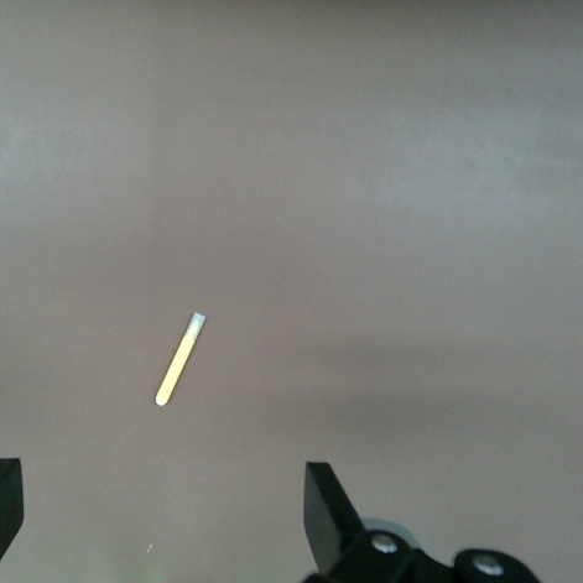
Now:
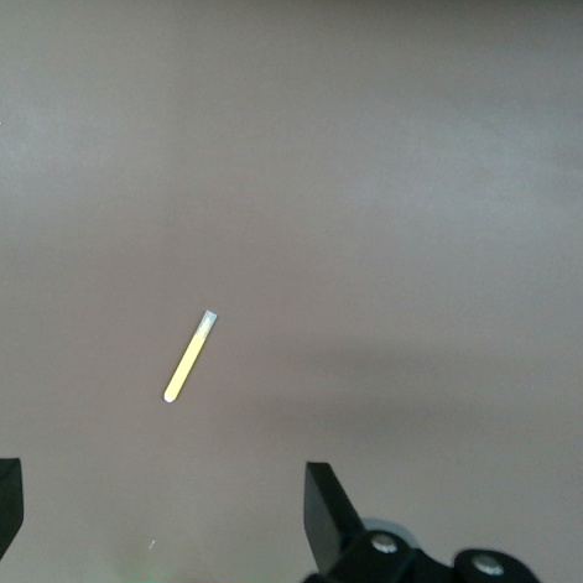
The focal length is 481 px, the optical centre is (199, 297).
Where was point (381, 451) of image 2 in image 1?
[376, 447]
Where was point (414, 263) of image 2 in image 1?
[401, 258]
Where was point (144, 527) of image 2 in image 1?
[141, 531]
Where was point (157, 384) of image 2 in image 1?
[148, 388]
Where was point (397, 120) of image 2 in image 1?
[379, 116]
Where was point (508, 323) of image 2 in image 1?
[498, 315]
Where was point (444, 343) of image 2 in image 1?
[435, 337]
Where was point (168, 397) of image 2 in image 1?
[160, 401]
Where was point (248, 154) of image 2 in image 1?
[230, 155]
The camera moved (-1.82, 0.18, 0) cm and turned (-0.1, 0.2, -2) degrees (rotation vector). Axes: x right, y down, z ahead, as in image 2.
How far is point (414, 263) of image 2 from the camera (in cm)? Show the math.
In image 1: (401, 258)
Lens distortion: small
Without the rotation = (401, 258) rotated by (0.1, -0.2, 2) degrees = (400, 264)
Shift in x = 400 - 414 = -14 px
Pixels from centre = 400 - 199 = 201 px
Depth = (focal length * move right - pixels from centre * move ahead) / shift = (481 * (-1.82) - 201 * 0) / (-14) = (-875.42 - 0) / (-14) = -875.42 / (-14) = 62.5 cm
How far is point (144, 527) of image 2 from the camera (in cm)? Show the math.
In image 1: (141, 531)
Lens distortion: small
Without the rotation = (141, 531) rotated by (0.1, -0.2, 2) degrees = (131, 528)
Shift in x = 131 - 144 = -13 px
Pixels from centre = 131 - 199 = -68 px
Depth = (focal length * move right - pixels from centre * move ahead) / shift = (481 * (-1.82) - (-68) * 0) / (-13) = (-875.42 - 0) / (-13) = -875.42 / (-13) = 67.3 cm
